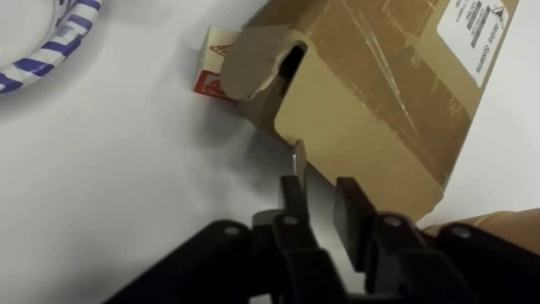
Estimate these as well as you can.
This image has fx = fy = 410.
- the spoon at [299, 157] depth estimate (millimetres): 184
- pixel [509, 105] camera depth (millimetres): 348
- depth to pixel [14, 273] (millimetres): 186
